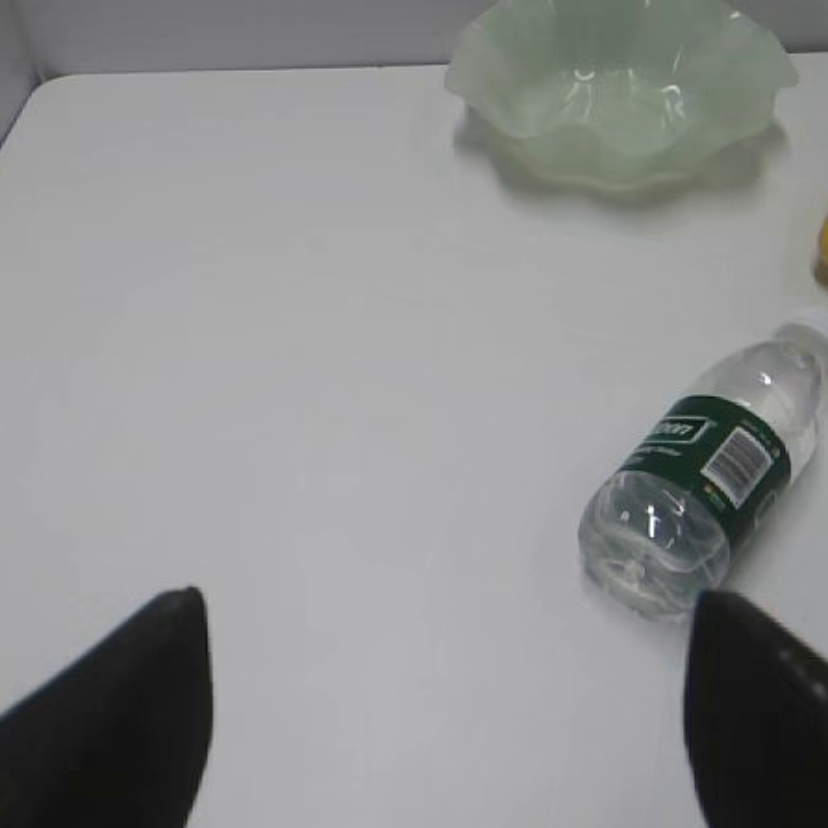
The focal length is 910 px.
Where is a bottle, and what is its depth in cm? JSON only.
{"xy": [665, 526], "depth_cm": 34.9}
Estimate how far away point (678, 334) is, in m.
0.488
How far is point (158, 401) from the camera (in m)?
0.469
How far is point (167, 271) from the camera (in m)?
0.539
